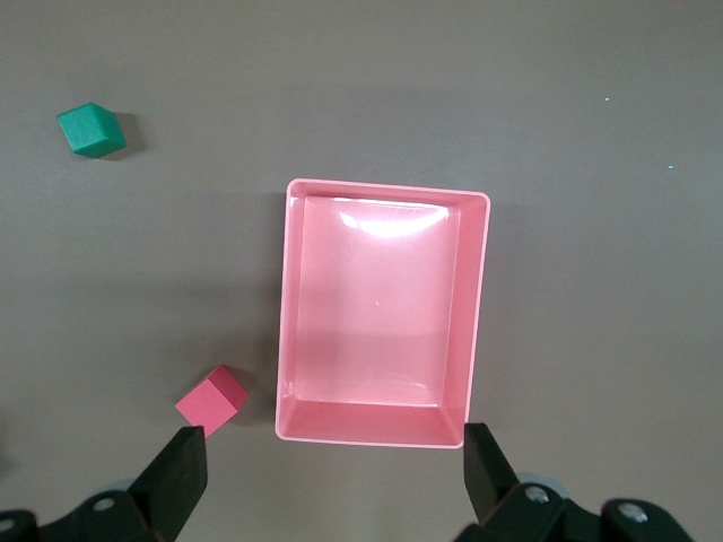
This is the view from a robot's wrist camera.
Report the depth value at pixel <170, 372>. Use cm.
Approx. 62.9 cm
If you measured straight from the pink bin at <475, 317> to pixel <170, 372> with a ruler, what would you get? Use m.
Approx. 0.436 m
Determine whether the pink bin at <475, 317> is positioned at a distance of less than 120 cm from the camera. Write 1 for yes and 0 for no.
1
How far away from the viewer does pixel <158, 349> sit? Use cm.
Approx. 62.5 cm
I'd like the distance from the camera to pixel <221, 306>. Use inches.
Approx. 24.4 in
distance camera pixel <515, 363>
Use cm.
Approx. 63.8 cm
